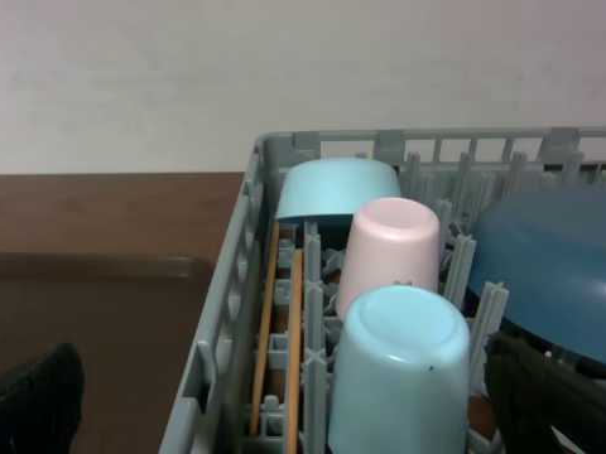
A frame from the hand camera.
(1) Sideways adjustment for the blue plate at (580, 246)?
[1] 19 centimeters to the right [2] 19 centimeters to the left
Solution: [1] 19 centimeters to the right
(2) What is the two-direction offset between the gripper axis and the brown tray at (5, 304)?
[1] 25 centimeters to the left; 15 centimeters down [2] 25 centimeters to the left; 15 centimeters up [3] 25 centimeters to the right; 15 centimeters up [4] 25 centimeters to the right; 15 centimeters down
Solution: [1] 25 centimeters to the left; 15 centimeters down
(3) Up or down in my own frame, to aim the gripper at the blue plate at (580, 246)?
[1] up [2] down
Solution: [2] down
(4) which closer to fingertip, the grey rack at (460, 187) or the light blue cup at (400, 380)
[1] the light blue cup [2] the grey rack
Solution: [1] the light blue cup
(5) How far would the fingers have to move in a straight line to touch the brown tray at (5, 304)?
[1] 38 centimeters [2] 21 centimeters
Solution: [1] 38 centimeters
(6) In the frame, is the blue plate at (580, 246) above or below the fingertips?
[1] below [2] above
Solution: [2] above
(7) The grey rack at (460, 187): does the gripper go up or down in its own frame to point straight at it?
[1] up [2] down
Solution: [2] down
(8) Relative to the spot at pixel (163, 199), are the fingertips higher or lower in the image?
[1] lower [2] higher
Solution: [1] lower
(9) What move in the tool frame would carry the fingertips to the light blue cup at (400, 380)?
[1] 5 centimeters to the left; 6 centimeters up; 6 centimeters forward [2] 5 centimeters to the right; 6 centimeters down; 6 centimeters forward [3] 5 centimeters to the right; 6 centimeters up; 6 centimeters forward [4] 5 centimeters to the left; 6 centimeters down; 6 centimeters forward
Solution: [2] 5 centimeters to the right; 6 centimeters down; 6 centimeters forward
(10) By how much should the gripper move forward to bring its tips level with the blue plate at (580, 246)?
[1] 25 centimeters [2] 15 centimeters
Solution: [2] 15 centimeters
